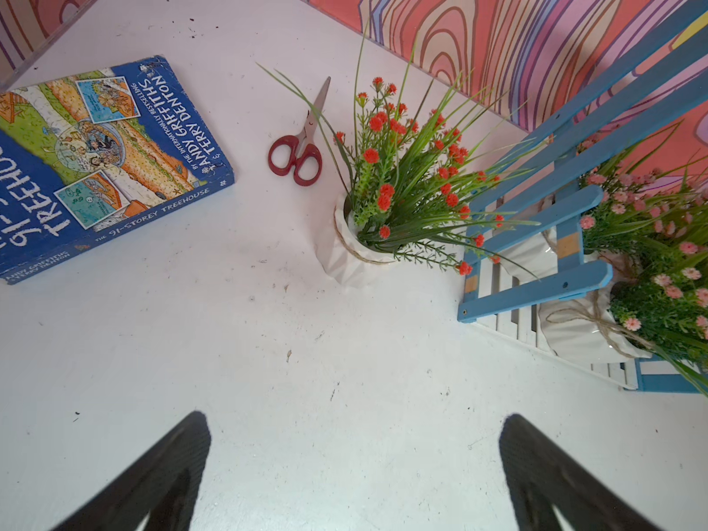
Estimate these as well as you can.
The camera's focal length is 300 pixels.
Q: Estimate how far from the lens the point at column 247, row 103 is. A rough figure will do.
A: 36 centimetres
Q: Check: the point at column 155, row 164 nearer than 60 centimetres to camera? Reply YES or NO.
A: YES
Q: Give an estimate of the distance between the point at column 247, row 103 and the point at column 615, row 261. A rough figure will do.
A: 46 centimetres
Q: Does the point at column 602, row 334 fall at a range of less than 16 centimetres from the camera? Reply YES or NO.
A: NO
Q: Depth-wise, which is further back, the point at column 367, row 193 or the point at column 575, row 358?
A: the point at column 575, row 358
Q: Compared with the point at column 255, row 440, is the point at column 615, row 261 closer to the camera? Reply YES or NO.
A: NO
